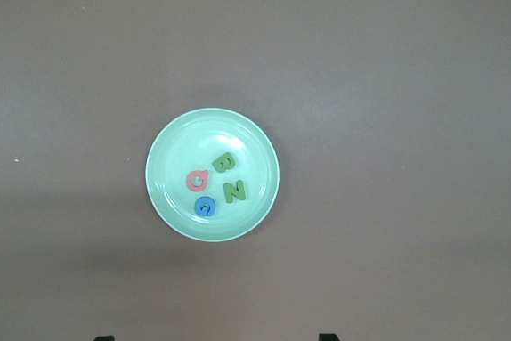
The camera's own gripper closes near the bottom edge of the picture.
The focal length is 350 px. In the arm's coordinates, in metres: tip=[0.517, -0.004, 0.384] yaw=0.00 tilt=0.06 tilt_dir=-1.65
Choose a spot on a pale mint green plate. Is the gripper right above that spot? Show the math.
Pale mint green plate: pixel (214, 204)
Spot straight below the gripper: (231, 210)
Offset right in the image ≈ -0.025 m
Offset up in the image ≈ 0.009 m
Image right, in the arm's axes = (cos(yaw), sin(yaw)) = (cos(0.00), sin(0.00)) = (1.000, 0.000)
Image up, in the arm's axes = (-sin(yaw), cos(yaw)) = (0.000, 1.000)
Move = offset right * image right + offset up * image up = -0.025 * (1.000, 0.000) + 0.009 * (0.000, 1.000) = (-0.025, 0.009) m
Target = tip + move = (0.517, -0.004) + (-0.025, 0.009) = (0.492, 0.005) m
Length of the move = sqrt((-0.025)^2 + 0.009^2) = 0.027 m
Lined up (within 0.02 m)? 0.027 >= 0.02, so no
